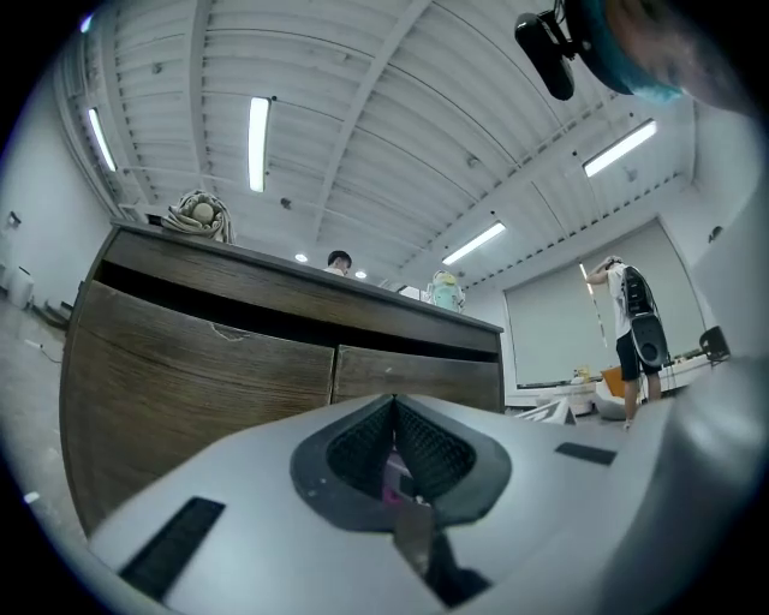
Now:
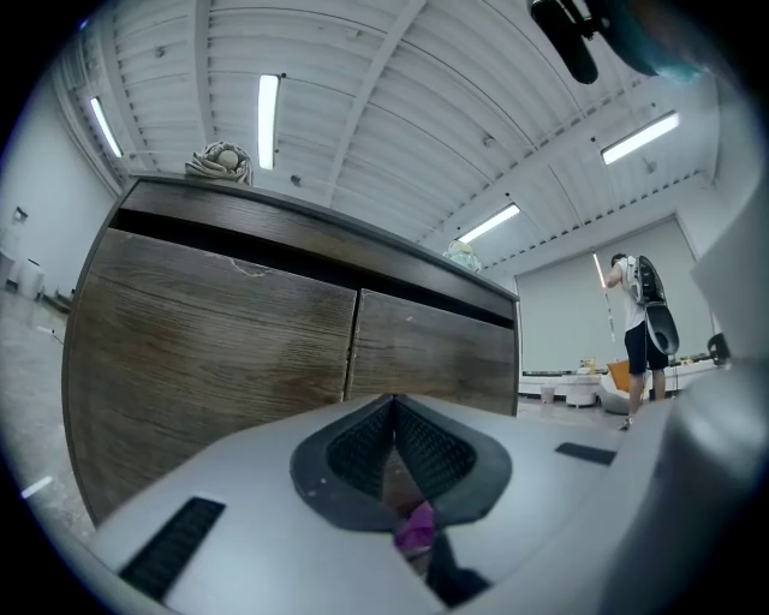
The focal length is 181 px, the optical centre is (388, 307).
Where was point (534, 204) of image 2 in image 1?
[519, 220]
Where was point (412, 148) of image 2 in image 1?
[399, 171]
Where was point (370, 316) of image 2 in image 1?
[348, 372]
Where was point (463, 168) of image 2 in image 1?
[448, 189]
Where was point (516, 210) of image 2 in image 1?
[501, 227]
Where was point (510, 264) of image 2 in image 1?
[498, 280]
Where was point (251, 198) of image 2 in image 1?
[228, 257]
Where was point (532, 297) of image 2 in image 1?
[522, 310]
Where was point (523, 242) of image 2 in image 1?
[510, 257]
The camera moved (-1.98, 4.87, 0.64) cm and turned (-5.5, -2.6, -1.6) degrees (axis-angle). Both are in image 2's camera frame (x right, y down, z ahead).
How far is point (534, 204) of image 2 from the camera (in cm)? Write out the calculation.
Same point in image 1: (519, 220)
Lens distortion: too large to triangulate
Estimated depth ≈ 212.4 cm
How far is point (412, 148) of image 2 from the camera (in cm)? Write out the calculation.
Same point in image 1: (399, 171)
Lens distortion: too large to triangulate
Estimated depth ≈ 173.7 cm
